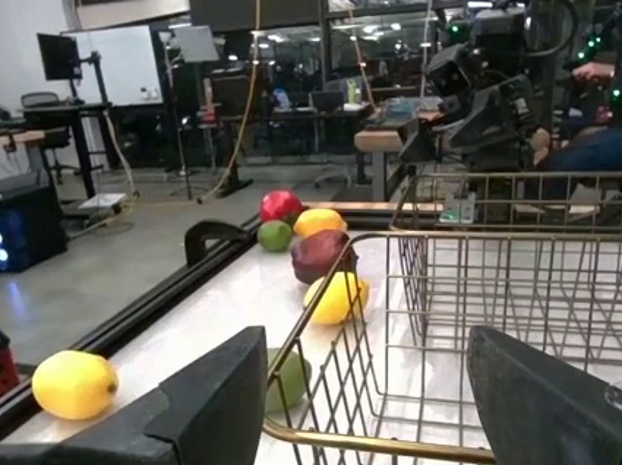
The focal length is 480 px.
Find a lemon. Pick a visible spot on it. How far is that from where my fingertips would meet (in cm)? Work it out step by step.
Where the fingertips would meet: pixel (367, 350), depth ≈ 11.0 cm
Lemon: pixel (73, 377), depth ≈ 34.9 cm
Ahead = object depth - fingertip depth = 34.9 - 11.0 = 23.9 cm
Right of the fingertips ≈ -19.5 cm
Down from the fingertips ≈ 6.3 cm
Distance = √(ahead² + right² + down²) = √(23.9² + (-19.5)² + 6.3²) = 31.5 cm
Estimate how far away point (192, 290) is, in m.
0.591
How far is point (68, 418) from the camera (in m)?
0.353
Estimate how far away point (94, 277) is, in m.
3.068
